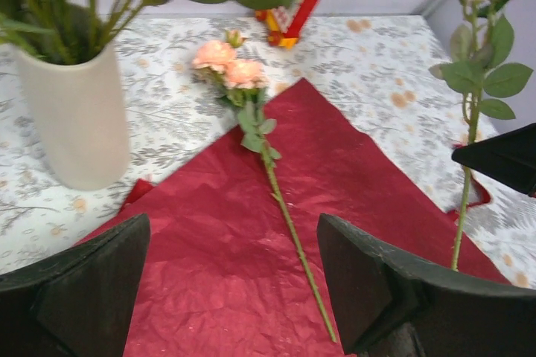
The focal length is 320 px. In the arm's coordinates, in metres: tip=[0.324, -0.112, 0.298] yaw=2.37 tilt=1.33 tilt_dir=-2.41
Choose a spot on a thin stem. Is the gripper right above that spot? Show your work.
Thin stem: pixel (268, 161)
Where the gripper would land: (170, 290)
Offset right in the image ~ 0.126 m
Offset up in the image ~ 0.188 m
Image right, in the arm's axes = (cos(yaw), sin(yaw)) = (cos(2.37), sin(2.37)) = (-0.717, 0.697)
Image up, in the arm's axes = (-sin(yaw), cos(yaw)) = (-0.697, -0.717)
Move = offset right * image right + offset up * image up = 0.126 * (-0.717, 0.697) + 0.188 * (-0.697, -0.717) = (-0.221, -0.047) m
New position = tip + move = (0.324, -0.112) + (-0.221, -0.047) = (0.103, -0.159) m
Length of the move = sqrt((-0.221)**2 + (-0.047)**2) = 0.226 m
Lined up (within 0.02 m)? 0.226 >= 0.02, so no
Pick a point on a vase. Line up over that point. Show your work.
Vase: pixel (73, 93)
Where the gripper would land: (170, 290)
Offset right in the image ~ -0.107 m
Offset up in the image ~ 0.122 m
Image right, in the arm's axes = (cos(yaw), sin(yaw)) = (cos(2.37), sin(2.37)) = (-0.717, 0.697)
Image up, in the arm's axes = (-sin(yaw), cos(yaw)) = (-0.697, -0.717)
Move = offset right * image right + offset up * image up = -0.107 * (-0.717, 0.697) + 0.122 * (-0.697, -0.717) = (-0.008, -0.162) m
New position = tip + move = (0.324, -0.112) + (-0.008, -0.162) = (0.316, -0.274) m
Length of the move = sqrt((-0.008)**2 + (-0.162)**2) = 0.162 m
Lined up before moving (within 0.02 m)? 0.162 >= 0.02, so no
